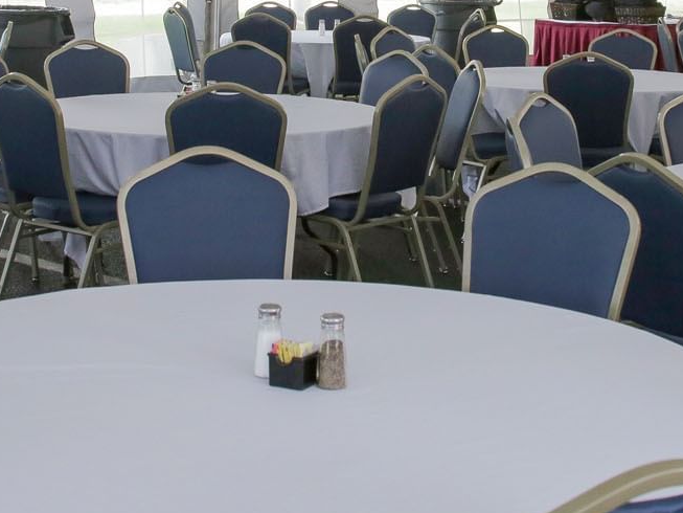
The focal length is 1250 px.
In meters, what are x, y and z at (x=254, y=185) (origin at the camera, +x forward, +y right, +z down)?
(3.31, -0.23, -0.19)

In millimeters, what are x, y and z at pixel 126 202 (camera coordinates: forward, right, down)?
(3210, -546, -139)

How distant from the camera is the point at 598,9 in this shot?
34.9 feet

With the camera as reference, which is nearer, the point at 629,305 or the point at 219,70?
the point at 629,305

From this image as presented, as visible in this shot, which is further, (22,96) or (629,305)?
(22,96)

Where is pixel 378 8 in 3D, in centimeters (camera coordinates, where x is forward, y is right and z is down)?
(1317, 39, -264)

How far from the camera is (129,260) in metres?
3.21

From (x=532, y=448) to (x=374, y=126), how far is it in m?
3.12

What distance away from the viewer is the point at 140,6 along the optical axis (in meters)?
11.5

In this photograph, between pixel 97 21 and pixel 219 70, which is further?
pixel 97 21

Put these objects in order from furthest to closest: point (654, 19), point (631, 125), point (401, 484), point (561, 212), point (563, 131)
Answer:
1. point (654, 19)
2. point (631, 125)
3. point (563, 131)
4. point (561, 212)
5. point (401, 484)

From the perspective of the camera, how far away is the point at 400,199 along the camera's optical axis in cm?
524

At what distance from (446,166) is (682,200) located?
2.90 m

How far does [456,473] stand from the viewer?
181 centimetres

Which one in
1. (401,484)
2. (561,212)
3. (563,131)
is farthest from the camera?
(563,131)

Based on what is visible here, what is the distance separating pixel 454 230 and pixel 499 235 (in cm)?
408

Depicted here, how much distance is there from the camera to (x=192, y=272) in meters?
3.28

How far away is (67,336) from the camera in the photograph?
248cm

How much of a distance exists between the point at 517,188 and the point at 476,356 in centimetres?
81

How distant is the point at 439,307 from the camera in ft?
8.82

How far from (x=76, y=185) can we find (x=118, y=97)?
1.14m

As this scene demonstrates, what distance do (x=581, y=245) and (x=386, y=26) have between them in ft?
20.4

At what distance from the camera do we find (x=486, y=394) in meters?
2.13
